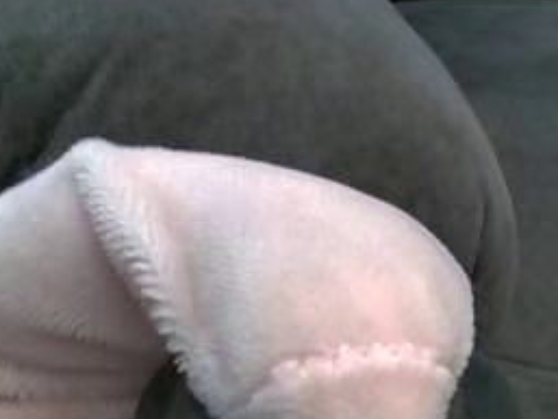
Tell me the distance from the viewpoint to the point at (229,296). 2.7 inches
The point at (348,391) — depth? 2.4 inches
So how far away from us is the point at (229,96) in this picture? 11.0 inches
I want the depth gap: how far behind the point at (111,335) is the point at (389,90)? 8.5 inches
